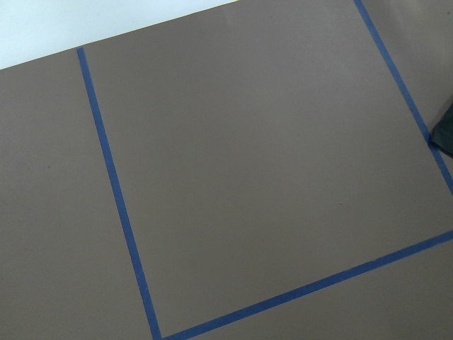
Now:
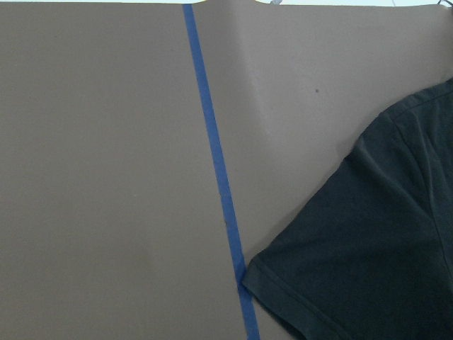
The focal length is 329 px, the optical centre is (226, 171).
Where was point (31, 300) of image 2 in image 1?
[318, 166]
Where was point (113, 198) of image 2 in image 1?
[340, 107]
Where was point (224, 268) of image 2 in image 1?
[416, 135]
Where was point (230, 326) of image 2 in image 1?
[429, 166]
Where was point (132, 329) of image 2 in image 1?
[375, 173]
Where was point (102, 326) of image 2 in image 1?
[359, 174]
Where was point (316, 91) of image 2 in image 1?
[448, 10]
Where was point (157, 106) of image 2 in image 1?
[346, 46]
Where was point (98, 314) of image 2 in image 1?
[354, 169]
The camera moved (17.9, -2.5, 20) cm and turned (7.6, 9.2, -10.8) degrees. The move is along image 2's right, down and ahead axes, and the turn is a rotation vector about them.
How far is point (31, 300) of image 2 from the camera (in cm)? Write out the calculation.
Same point in image 1: (318, 166)
Lens distortion: small
With the camera's turn undone = (318, 166) rotated by (-7.6, -9.2, 10.8) degrees = (259, 221)
Shift in x = 259 - 31 = 228 px
Pixels from centre = 259 - 226 = 33 px
Depth = (focal length * move right - pixels from centre * move ahead) / shift = (329 * 17.9 - 33 * 20) / 228 = (5889.1 - 660) / 228 = 5229.1 / 228 = 22.9 cm
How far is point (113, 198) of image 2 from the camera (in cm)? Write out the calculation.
Same point in image 1: (340, 107)
Lens distortion: small
With the camera's turn undone = (340, 107) rotated by (-7.6, -9.2, 10.8) degrees = (288, 169)
Shift in x = 288 - 113 = 175 px
Pixels from centre = 288 - 226 = 62 px
Depth = (focal length * move right - pixels from centre * move ahead) / shift = (329 * 17.9 - 62 * 20) / 175 = (5889.1 - 1240) / 175 = 4649.1 / 175 = 26.6 cm
